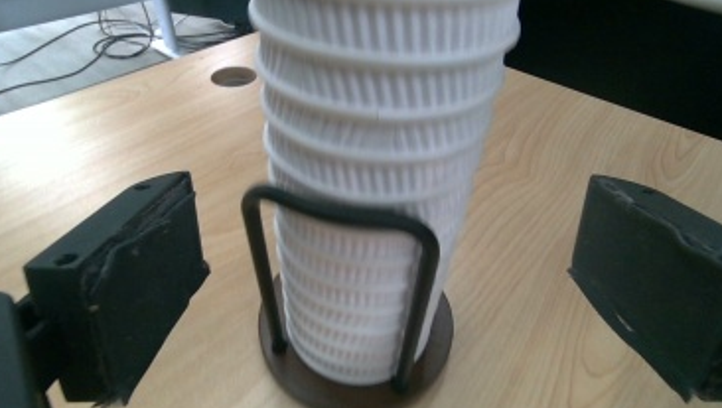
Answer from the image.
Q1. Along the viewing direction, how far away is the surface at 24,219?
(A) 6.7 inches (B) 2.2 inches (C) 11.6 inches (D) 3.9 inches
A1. (C)

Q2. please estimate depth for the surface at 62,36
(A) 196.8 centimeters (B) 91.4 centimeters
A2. (A)

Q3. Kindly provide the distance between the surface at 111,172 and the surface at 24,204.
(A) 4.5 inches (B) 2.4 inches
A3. (B)

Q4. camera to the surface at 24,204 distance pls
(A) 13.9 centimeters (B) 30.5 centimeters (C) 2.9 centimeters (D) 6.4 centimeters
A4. (B)

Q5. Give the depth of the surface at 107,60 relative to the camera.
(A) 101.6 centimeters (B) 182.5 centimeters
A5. (B)

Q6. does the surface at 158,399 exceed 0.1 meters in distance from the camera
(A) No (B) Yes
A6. (B)

